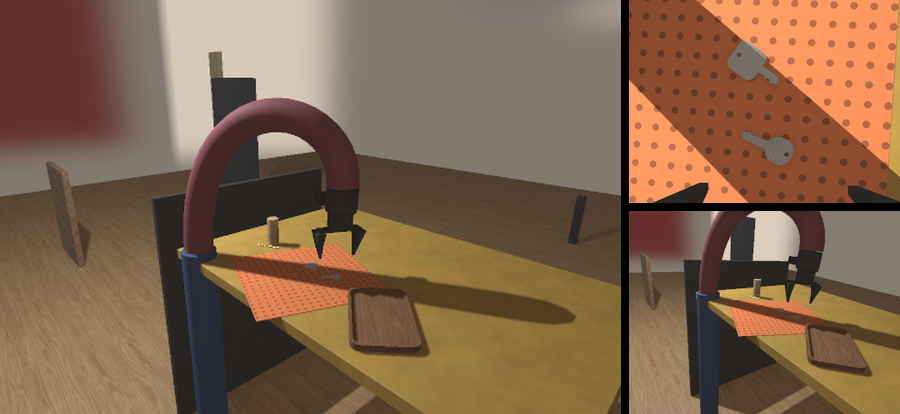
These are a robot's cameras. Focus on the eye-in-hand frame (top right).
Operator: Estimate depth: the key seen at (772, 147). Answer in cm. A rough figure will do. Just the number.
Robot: 17
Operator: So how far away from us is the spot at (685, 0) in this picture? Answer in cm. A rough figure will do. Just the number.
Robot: 17
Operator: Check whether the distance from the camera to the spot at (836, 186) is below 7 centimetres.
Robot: nope
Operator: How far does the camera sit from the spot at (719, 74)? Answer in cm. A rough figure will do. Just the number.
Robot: 17
